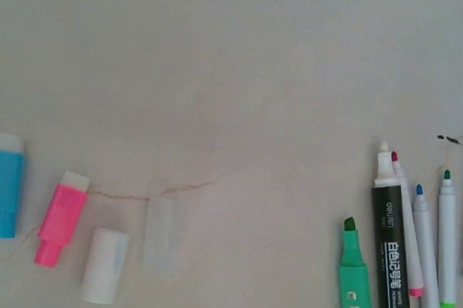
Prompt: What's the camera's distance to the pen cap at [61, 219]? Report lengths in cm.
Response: 15 centimeters

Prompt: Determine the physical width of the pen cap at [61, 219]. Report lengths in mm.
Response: 13 millimeters

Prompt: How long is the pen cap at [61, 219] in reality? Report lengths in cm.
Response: 4 centimeters

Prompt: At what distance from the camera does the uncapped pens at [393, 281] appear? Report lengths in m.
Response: 0.20 meters

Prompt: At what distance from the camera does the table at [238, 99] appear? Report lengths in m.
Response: 0.18 meters

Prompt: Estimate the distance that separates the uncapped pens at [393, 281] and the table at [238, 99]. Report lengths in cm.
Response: 13 centimeters

